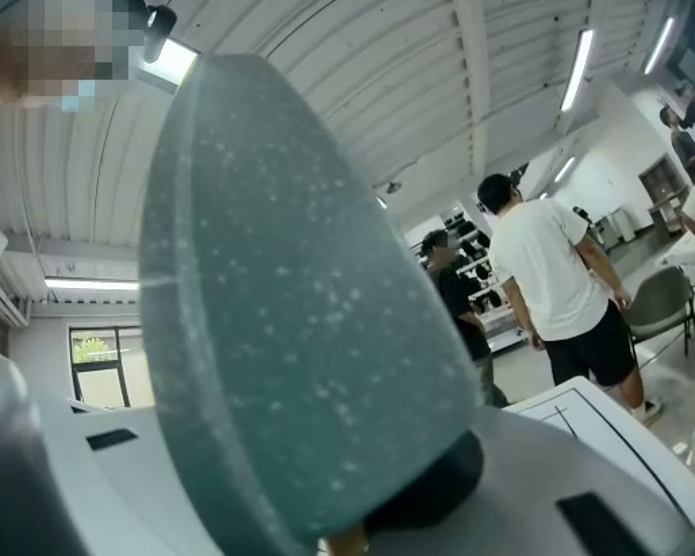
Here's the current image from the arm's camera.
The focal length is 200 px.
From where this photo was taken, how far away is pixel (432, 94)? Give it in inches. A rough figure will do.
Its depth is about 60 in.

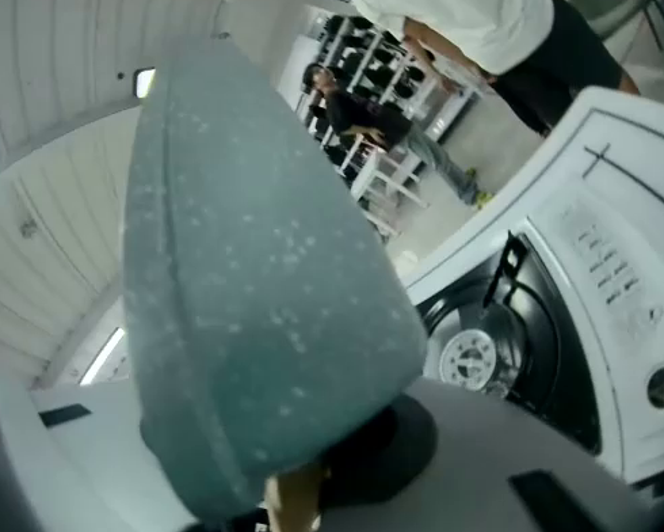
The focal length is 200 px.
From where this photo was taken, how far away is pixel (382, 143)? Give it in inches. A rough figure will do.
Its depth is about 54 in.

